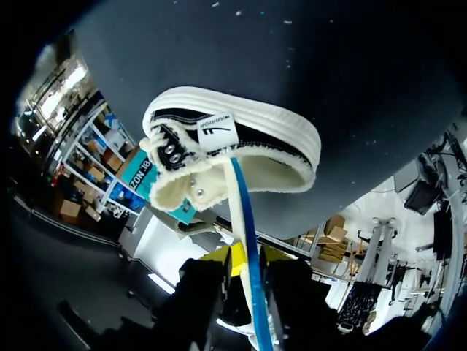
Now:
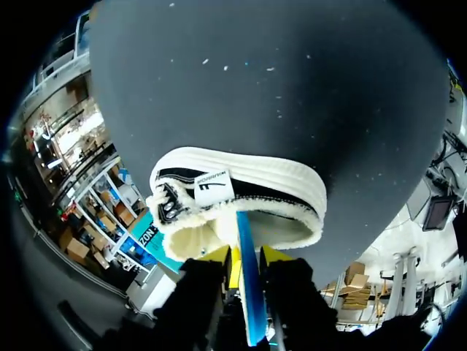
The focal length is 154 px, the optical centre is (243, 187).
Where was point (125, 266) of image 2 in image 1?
[115, 214]
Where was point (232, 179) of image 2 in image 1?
[236, 124]
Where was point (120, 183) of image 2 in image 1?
[106, 129]
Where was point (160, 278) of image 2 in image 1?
[149, 220]
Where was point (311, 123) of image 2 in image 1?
[320, 81]
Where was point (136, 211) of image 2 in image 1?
[124, 155]
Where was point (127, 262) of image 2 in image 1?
[117, 209]
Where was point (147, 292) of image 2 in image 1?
[138, 237]
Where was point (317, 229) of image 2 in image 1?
[310, 180]
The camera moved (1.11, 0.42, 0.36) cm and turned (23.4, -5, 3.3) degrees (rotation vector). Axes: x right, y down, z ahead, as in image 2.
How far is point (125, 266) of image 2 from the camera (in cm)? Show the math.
Same point in image 1: (115, 214)
Lens distortion: too large to triangulate
Depth ~ 242.5 cm
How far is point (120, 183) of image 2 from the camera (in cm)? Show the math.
Same point in image 1: (106, 129)
Lens distortion: too large to triangulate
Depth ~ 202.7 cm
